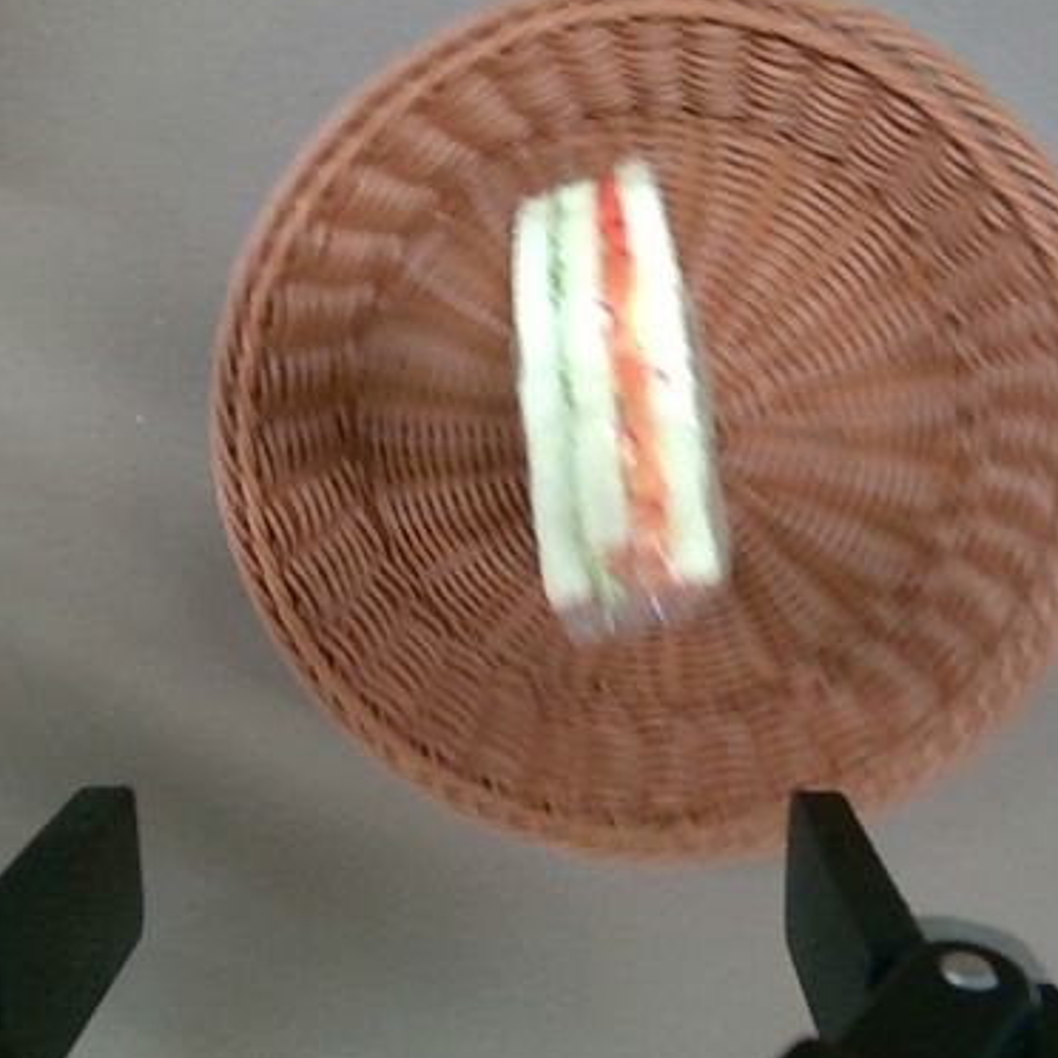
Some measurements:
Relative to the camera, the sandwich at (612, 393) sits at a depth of 30.8cm.
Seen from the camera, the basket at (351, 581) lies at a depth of 39.7cm.
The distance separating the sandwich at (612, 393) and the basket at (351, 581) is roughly 14.1cm.
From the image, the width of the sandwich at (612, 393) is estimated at 5.2cm.
